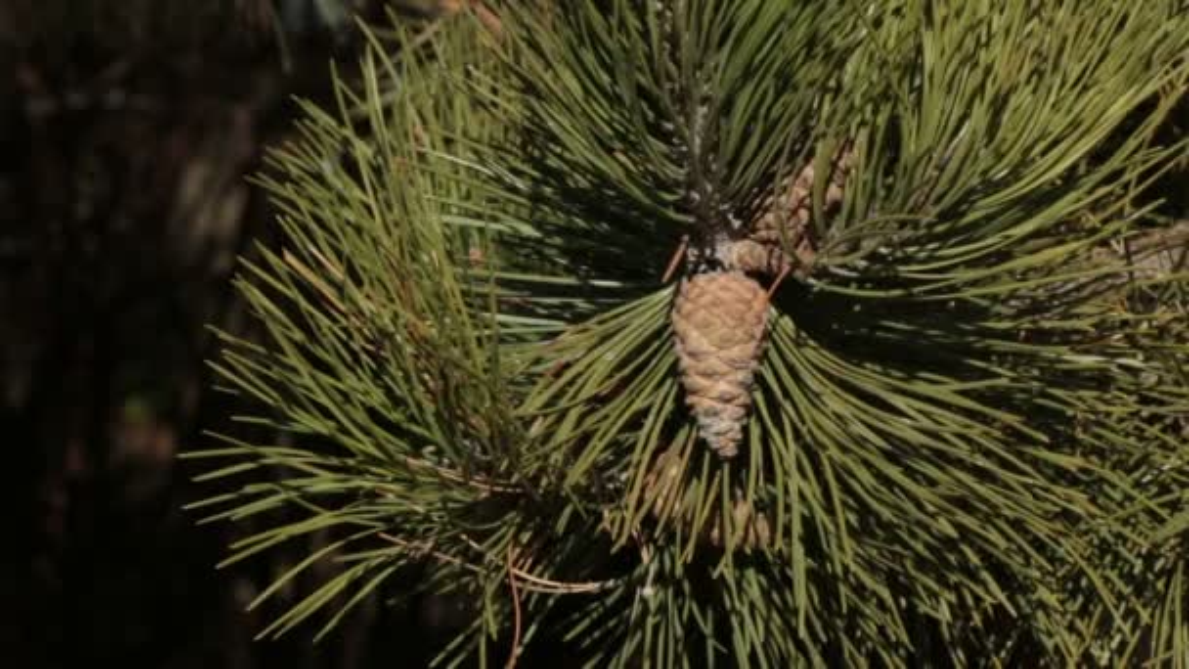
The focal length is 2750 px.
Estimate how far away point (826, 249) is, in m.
0.94
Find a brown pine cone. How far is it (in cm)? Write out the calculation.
Position in the image: (720, 351)
Endpoints: (720, 272), (720, 454)
Size in pixels = 454 - 272 = 182 px
Actual size ≈ 6.3 cm
Distance = focal length × actual size / size in pixels = 2750 × 6.3 / 182 = 95.2 cm
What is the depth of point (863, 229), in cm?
93.2
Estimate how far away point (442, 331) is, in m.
0.96
